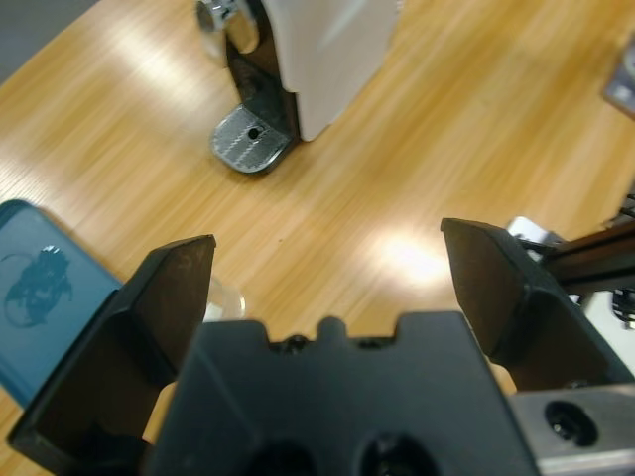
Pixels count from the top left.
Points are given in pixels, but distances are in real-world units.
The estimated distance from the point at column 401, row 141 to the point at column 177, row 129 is 0.304 m.
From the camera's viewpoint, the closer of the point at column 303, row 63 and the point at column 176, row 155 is the point at column 303, row 63.
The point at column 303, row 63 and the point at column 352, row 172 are 0.148 m apart.
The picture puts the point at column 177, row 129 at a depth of 0.397 m.
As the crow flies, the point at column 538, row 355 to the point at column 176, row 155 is 0.433 m.
